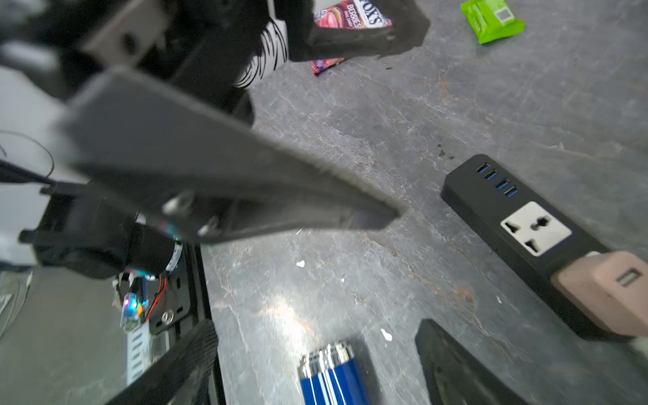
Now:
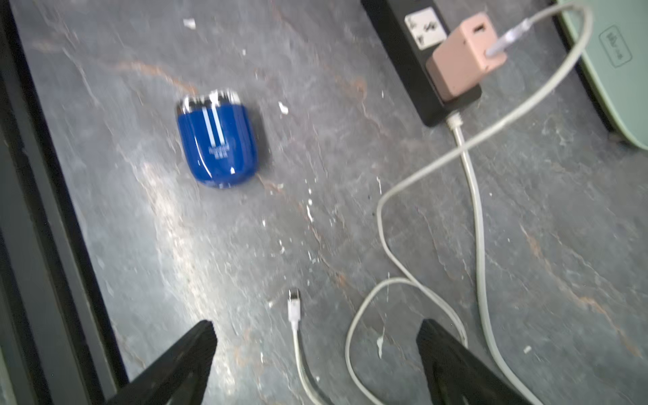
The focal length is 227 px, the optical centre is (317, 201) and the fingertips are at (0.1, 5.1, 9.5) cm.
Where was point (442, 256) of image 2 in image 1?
out of view
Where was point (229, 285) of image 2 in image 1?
out of view
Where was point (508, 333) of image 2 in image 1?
out of view
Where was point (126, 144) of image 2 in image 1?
[266, 387]
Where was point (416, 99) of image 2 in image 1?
[552, 304]
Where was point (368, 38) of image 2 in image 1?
[461, 234]
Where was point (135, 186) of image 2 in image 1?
out of view
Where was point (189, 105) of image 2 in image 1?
[307, 368]
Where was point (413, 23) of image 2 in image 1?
[514, 226]
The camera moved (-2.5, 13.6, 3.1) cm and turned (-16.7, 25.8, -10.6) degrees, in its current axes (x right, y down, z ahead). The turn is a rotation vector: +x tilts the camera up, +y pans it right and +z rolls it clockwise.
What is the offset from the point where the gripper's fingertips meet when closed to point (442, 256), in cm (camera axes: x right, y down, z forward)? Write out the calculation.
Same point in image 1: out of view, so can't triangulate
Depth by eye ≈ 22.0 cm
Right of the camera ≈ 12.2 cm
Down from the camera ≈ 5.0 cm
Offset = (right, down, depth) - fingertips = (12.2, 5.0, 22.0) - (0.1, 5.1, 9.5) = (12.1, -0.1, 12.5) cm
Between the fingers? no
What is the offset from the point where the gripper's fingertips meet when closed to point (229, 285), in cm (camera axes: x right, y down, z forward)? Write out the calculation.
Same point in image 1: out of view, so can't triangulate
Depth by eye ≈ 18.9 cm
Right of the camera ≈ -7.3 cm
Down from the camera ≈ 6.5 cm
Offset = (right, down, depth) - fingertips = (-7.3, 6.5, 18.9) - (0.1, 5.1, 9.5) = (-7.4, 1.4, 9.4) cm
Between the fingers? no
